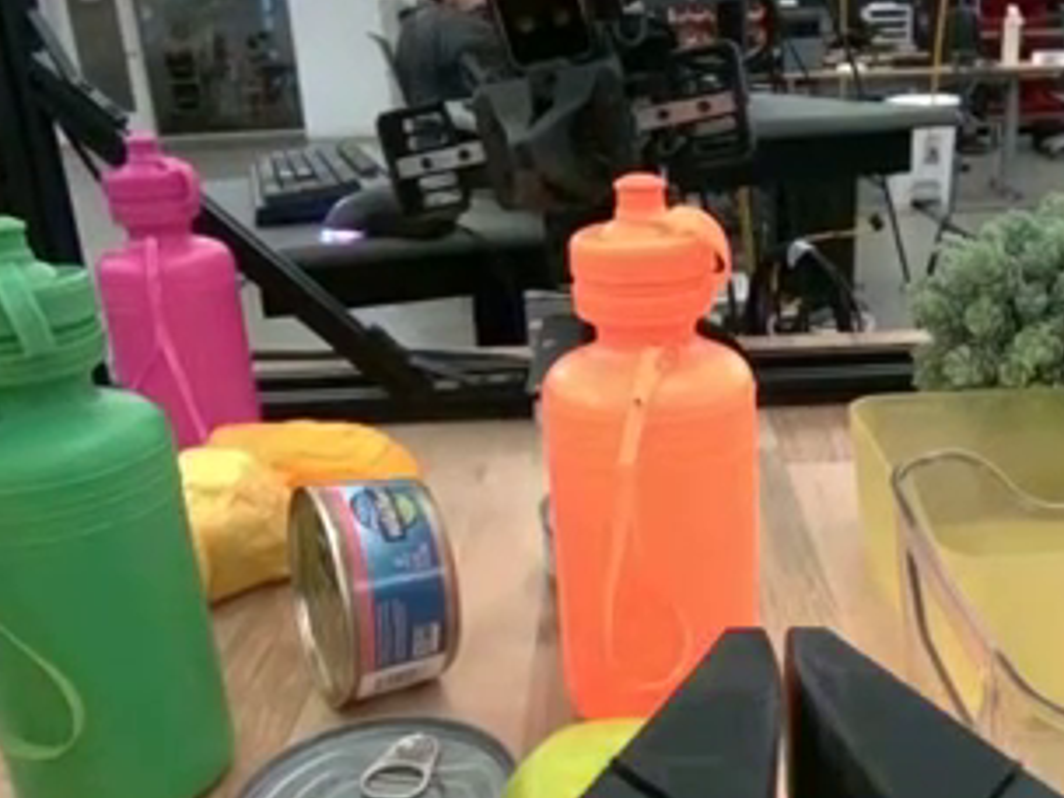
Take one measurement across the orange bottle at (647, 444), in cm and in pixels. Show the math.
Physical size: about 6.6 cm
Endpoints: (549, 453), (758, 436)
Size in pixels = sqrt((758 - 549)^2 + (453 - 436)^2) = 210 px
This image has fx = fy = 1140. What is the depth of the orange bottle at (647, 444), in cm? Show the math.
Distance from the camera = focal length * physical size / size in pixels = 1140 * 6.6 / 210 = 35.8 cm
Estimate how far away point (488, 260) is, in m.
1.041
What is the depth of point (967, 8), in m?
5.095
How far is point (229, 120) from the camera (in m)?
4.983
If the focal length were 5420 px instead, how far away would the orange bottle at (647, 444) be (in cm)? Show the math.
Distance from the camera = focal length * physical size / size in pixels = 5420 * 6.6 / 210 = 170.3 cm
